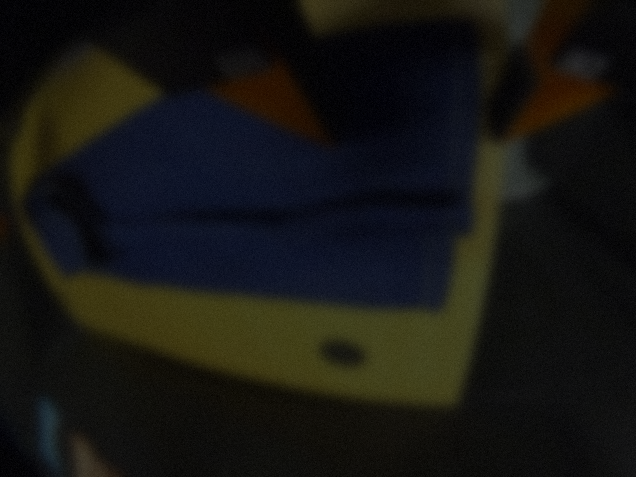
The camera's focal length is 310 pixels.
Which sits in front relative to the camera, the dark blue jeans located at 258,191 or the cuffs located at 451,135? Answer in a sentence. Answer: For the dark blue jeans located at 258,191 versus the cuffs located at 451,135, closer to the camera is the cuffs.
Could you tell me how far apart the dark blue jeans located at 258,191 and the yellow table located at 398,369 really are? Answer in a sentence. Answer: The distance from the dark blue jeans located at 258,191 to the yellow table located at 398,369 is 0.235 m.
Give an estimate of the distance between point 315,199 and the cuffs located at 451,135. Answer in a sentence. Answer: A string stretched from point 315,199 to the cuffs located at 451,135 would measure 0.094 m.
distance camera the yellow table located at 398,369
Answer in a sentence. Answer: The yellow table located at 398,369 appears at a camera distance of 0.274 m.
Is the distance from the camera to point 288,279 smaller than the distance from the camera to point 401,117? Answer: No
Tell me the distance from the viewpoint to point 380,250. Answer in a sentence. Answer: The distance from the camera to point 380,250 comes out to 0.201 m.
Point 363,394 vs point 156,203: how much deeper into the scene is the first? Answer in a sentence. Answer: Relative to point 156,203, point 363,394 is further back by 0.074 m.
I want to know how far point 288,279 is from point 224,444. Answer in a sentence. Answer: The vector from point 288,279 to point 224,444 has a length of 0.297 m.
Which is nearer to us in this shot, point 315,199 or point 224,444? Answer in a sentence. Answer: Looking at point 315,199 and point 224,444, what sits nearer the lens is point 315,199.
